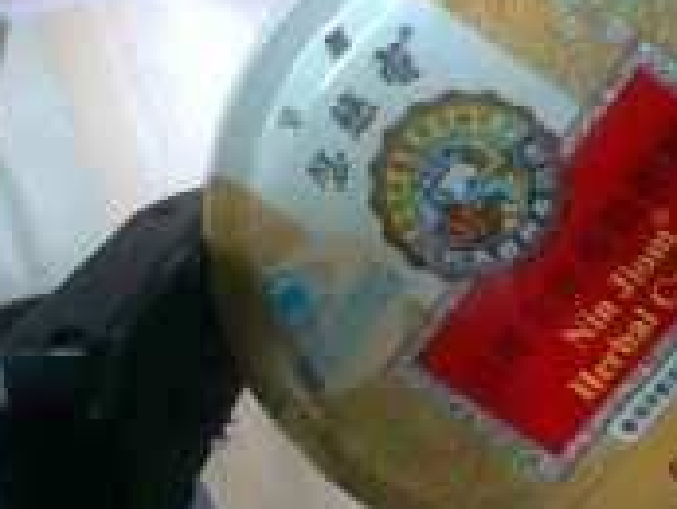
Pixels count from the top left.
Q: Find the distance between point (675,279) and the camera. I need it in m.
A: 0.074 m.
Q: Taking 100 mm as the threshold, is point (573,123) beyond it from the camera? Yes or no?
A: No.
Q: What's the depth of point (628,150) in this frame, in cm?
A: 7.1 cm.
